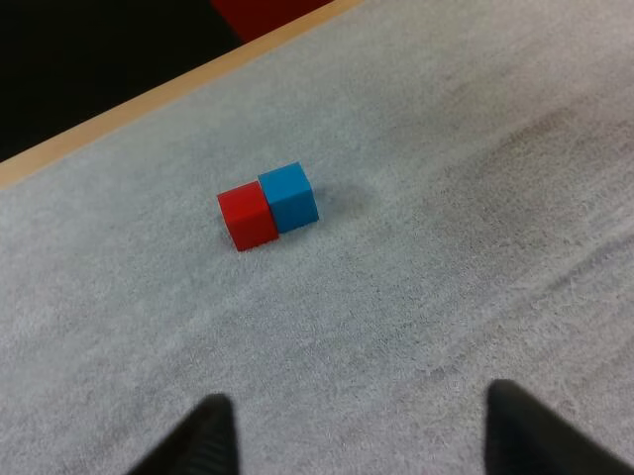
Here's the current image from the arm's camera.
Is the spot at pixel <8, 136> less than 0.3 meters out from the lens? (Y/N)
N
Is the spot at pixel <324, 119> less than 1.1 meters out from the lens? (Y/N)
Y
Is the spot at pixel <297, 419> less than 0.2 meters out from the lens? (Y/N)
N
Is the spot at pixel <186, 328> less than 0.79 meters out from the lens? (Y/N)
Y
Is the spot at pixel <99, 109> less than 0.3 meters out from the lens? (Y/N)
N
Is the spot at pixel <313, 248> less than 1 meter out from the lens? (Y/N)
Y
